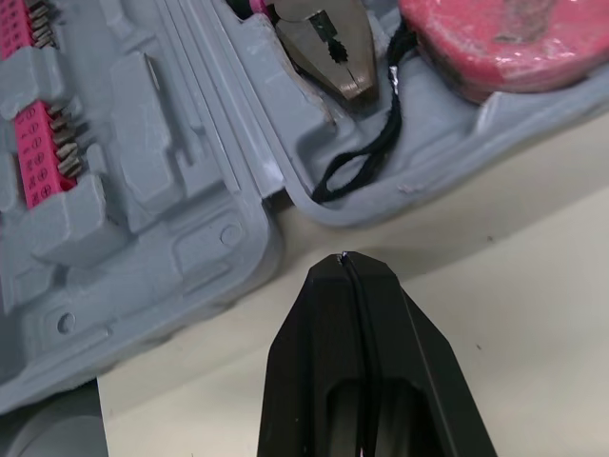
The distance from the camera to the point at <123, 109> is 13.5 centimetres.
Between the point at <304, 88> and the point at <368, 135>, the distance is 2.5 centimetres.
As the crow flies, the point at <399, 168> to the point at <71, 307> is 11.8 centimetres.
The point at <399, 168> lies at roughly 10.7 centimetres from the camera.
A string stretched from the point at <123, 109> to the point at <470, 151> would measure 11.8 centimetres.
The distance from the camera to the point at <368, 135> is 11.3 centimetres.
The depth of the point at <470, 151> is 9.6 centimetres.
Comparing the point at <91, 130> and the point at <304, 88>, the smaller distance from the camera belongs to the point at <304, 88>.
